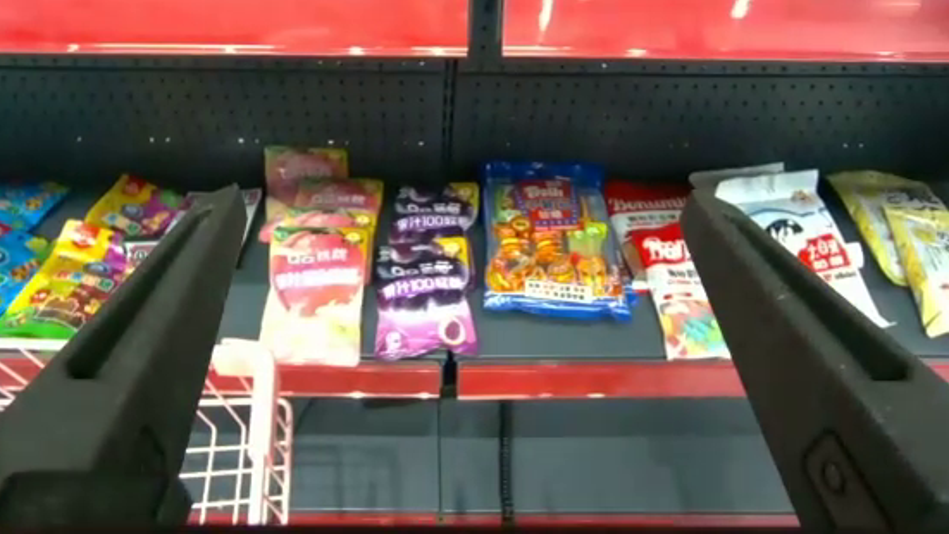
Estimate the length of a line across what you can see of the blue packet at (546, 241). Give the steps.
Real size: about 15.3 cm
Edge pixels: (488, 241), (614, 241)
Apparent size = 614 - 488 = 126 px
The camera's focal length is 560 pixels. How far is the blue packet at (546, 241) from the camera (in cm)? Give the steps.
Distance from the camera = focal length * real size / apparent size = 560 * 15.3 / 126 = 68.0 cm
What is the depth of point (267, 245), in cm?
68.9
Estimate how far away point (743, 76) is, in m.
0.677
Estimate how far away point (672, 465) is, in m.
0.928
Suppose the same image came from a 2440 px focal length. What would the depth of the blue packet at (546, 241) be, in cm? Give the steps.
Distance from the camera = focal length * real size / apparent size = 2440 * 15.3 / 126 = 296.3 cm
